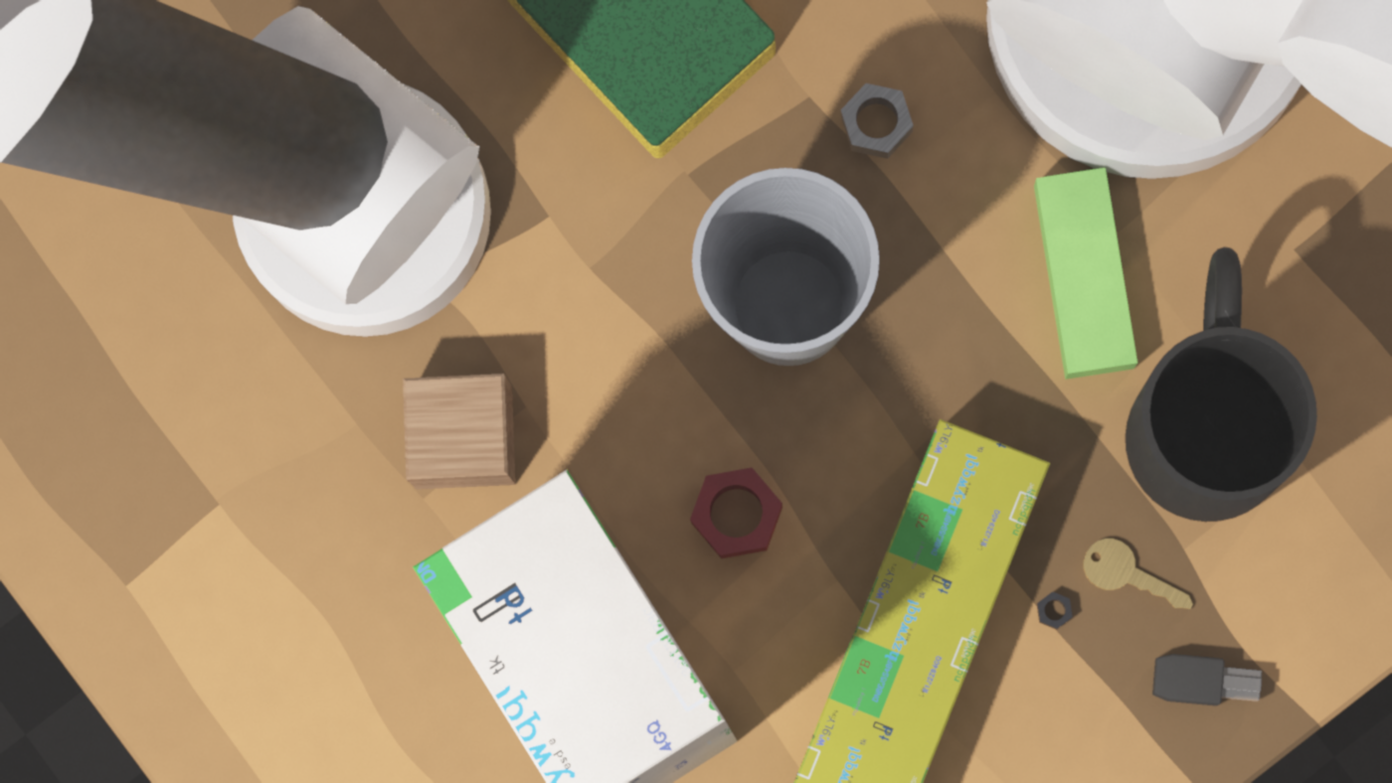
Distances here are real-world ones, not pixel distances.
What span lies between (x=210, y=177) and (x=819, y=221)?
352 millimetres

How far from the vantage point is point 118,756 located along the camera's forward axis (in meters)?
2.29

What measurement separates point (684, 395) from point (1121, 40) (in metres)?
0.26

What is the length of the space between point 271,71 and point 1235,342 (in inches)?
16.59

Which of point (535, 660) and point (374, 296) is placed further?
point (374, 296)

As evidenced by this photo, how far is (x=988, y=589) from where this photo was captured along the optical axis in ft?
4.95

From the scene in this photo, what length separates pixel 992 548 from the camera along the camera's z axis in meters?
1.51

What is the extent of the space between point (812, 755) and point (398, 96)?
0.30m

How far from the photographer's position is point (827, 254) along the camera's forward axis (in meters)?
1.54

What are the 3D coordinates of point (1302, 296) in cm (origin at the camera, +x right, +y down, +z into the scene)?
(24.2, -3.8, 155.8)

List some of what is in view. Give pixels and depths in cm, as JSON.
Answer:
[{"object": "cup", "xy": [785, 263], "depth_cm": 156.2}, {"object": "key", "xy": [1125, 571], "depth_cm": 154.3}]

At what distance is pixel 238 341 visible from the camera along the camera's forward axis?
5.151 ft

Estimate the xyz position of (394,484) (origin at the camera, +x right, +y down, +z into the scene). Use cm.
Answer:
(-12.1, 3.7, 156.0)

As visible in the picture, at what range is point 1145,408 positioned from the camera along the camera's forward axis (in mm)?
1468

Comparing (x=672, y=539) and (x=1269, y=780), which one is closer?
(x=672, y=539)

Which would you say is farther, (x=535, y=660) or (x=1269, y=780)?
(x=1269, y=780)

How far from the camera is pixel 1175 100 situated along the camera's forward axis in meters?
1.43

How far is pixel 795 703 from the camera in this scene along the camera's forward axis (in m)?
1.54
